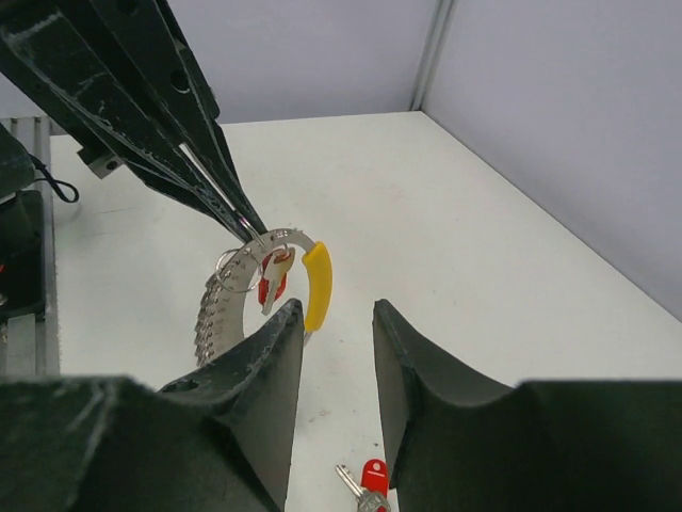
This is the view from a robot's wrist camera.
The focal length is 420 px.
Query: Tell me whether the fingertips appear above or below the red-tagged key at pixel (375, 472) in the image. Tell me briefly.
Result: In the image, the fingertips are above the red-tagged key at pixel (375, 472).
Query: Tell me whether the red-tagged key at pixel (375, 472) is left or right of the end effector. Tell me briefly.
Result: Relative to the end effector, the red-tagged key at pixel (375, 472) falls on the right.
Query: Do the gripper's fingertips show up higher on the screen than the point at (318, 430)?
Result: Yes.
